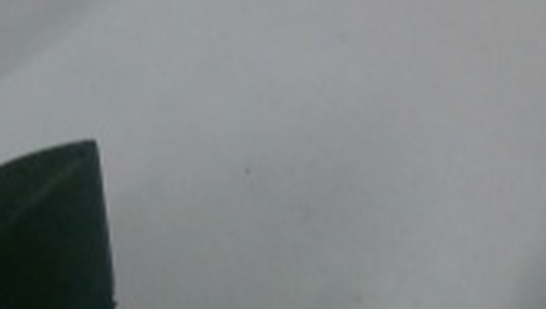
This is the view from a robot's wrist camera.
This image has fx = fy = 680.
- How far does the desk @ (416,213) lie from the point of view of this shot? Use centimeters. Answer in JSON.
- {"answer_cm": 15.3}
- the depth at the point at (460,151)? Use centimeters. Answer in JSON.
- {"answer_cm": 16.3}
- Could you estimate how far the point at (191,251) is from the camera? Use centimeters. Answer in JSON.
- {"answer_cm": 14.8}
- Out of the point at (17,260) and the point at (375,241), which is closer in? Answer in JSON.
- {"answer": "point at (17,260)"}
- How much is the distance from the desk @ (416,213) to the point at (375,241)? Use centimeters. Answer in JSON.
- {"answer_cm": 1.2}
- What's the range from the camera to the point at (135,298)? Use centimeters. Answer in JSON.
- {"answer_cm": 14.2}
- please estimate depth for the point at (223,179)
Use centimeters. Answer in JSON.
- {"answer_cm": 15.9}
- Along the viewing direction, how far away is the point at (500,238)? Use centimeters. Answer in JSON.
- {"answer_cm": 14.8}
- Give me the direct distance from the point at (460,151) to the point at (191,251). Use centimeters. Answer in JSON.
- {"answer_cm": 6.8}
